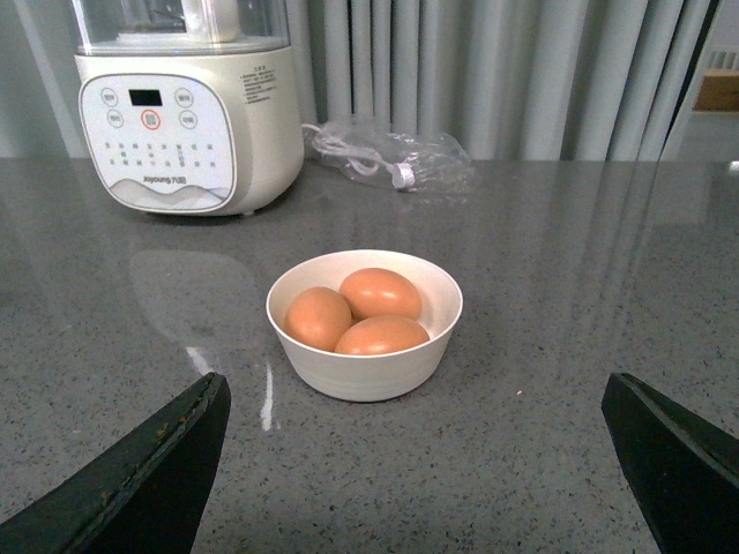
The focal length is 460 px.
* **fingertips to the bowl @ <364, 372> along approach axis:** 106 mm
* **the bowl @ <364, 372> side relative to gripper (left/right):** left
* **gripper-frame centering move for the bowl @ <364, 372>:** left by 12 mm, down by 89 mm
